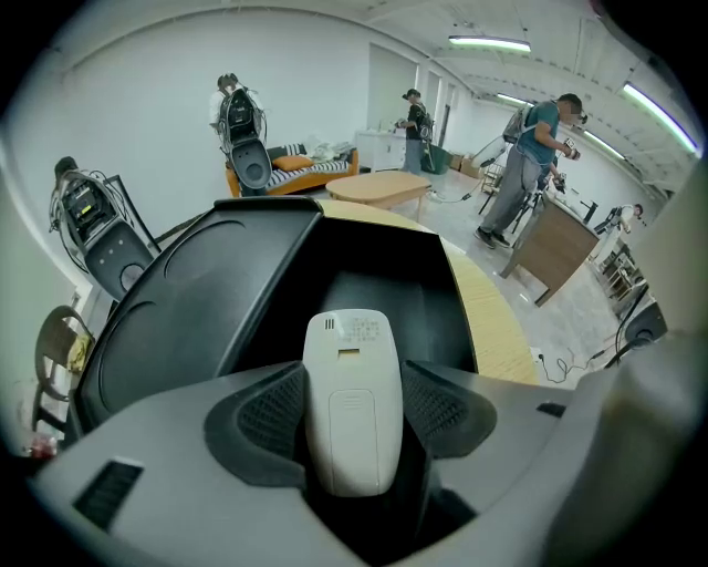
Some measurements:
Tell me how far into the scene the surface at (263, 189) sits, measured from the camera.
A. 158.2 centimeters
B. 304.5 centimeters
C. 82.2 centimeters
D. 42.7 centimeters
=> A.
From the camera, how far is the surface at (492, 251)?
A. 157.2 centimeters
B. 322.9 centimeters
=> A.
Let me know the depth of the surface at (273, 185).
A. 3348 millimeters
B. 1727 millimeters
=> B.
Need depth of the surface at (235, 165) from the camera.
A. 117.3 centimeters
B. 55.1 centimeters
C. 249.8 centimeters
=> A.
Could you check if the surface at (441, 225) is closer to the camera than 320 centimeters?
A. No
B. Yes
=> B.
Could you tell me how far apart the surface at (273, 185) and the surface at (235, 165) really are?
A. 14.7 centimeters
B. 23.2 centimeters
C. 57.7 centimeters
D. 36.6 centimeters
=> C.
